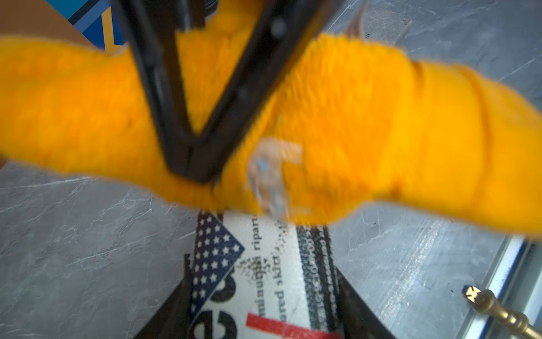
Operator: From where this photo was taken, how far away is the printed eyeglass case at (264, 258)? Answer in cm. Return JSON.
Robot: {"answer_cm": 6.9}
Operator: Tell me how far into the scene the spot at (315, 290) sits, measured from the camera. Answer in cm. Return JSON.
Robot: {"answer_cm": 6.6}
Operator: How far does the camera sit from the spot at (356, 272)? Answer in cm. Return JSON.
Robot: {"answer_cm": 20.4}
